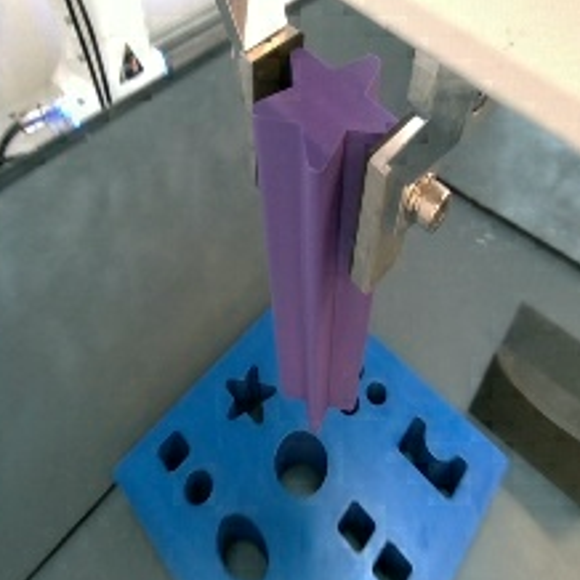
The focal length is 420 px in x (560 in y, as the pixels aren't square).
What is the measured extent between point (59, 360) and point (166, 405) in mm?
99

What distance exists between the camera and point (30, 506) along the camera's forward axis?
0.338m

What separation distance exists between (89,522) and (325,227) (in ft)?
1.128

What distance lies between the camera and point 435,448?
0.341m

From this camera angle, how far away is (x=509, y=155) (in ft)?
1.790

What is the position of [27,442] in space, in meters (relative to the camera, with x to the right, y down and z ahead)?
(-0.215, 0.094, 0.339)

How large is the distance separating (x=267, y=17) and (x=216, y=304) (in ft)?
1.067

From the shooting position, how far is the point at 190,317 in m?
0.419

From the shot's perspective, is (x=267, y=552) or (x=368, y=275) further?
(x=267, y=552)

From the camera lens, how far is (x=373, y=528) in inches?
12.33

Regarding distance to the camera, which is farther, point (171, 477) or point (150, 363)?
point (150, 363)

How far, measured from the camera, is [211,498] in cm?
32.2

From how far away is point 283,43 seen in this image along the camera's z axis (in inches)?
5.17

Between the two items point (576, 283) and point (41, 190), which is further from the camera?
point (576, 283)

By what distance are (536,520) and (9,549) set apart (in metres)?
0.441

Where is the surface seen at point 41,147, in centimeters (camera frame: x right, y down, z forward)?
(-21.9, -9.4, 36.5)

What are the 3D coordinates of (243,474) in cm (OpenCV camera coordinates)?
(-3.7, 11.1, 33.2)

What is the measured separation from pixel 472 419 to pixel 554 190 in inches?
10.50

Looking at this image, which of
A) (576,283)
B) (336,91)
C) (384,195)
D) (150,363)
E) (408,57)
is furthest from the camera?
(408,57)

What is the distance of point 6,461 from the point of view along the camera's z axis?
0.330 meters

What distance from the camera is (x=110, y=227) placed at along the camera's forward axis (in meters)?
0.380

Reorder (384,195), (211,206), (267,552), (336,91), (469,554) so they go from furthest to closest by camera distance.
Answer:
1. (211,206)
2. (469,554)
3. (267,552)
4. (336,91)
5. (384,195)

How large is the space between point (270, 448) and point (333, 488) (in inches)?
2.24
